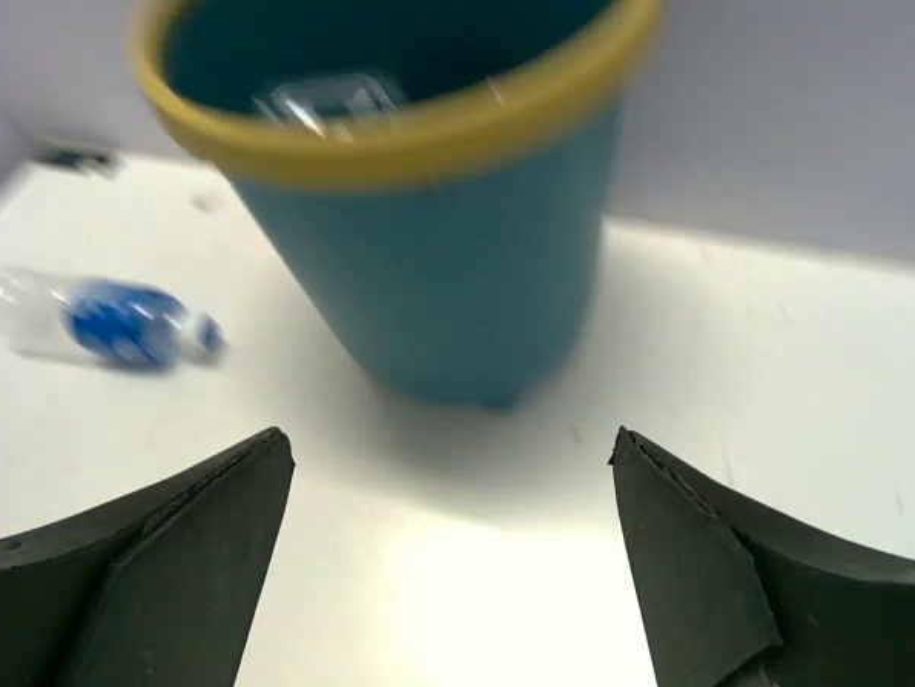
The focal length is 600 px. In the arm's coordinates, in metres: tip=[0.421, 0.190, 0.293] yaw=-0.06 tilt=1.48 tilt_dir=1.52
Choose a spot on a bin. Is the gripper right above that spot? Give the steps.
Bin: pixel (436, 223)
Spot straight below the gripper: (524, 647)
Error right in the image ≈ -0.018 m
Error up in the image ≈ 0.132 m
Image right, in the arm's axes = (cos(yaw), sin(yaw)) = (cos(-0.06), sin(-0.06)) = (0.998, -0.060)
Image up, in the arm's axes = (-sin(yaw), cos(yaw)) = (0.060, 0.998)
Move = error right × image right + error up × image up = -0.018 × (0.998, -0.060) + 0.132 × (0.060, 0.998) = (-0.010, 0.133) m
Goal = tip + move = (0.421, 0.190) + (-0.010, 0.133) = (0.411, 0.323) m
Length of the move = √((-0.010)² + 0.133²) = 0.133 m
Lined up (within 0.02 m)? 0.133 ≥ 0.02, so no
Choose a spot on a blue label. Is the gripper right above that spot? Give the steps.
Blue label: pixel (118, 321)
Spot straight below the gripper: (524, 647)
Error right in the image ≈ -0.318 m
Error up in the image ≈ 0.239 m
Image right, in the arm's axes = (cos(yaw), sin(yaw)) = (cos(-0.06), sin(-0.06)) = (0.998, -0.060)
Image up, in the arm's axes = (-sin(yaw), cos(yaw)) = (0.060, 0.998)
Move = error right × image right + error up × image up = -0.318 × (0.998, -0.060) + 0.239 × (0.060, 0.998) = (-0.303, 0.258) m
Goal = tip + move = (0.421, 0.190) + (-0.303, 0.258) = (0.118, 0.448) m
Length of the move = √((-0.303)² + 0.258²) = 0.398 m
Lined up (within 0.02 m)? 0.398 ≥ 0.02, so no
